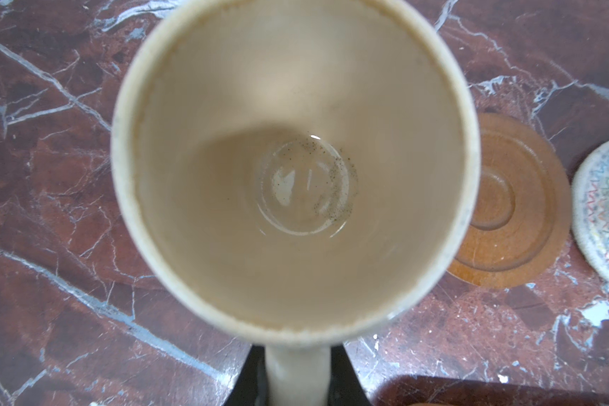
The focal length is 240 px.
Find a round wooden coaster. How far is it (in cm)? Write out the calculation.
Location: (517, 233)
Edge pixels: (501, 287), (532, 129)
Size in the image = sqrt((532 - 501)**2 + (287 - 129)**2) = 161 px
True size ~ 10.3 cm
Depth = focal length * true size / size in the image = 240 * 10.3 / 161 = 15.4 cm
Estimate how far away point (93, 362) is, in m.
0.161
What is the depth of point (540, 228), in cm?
16.0
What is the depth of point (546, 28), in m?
0.183
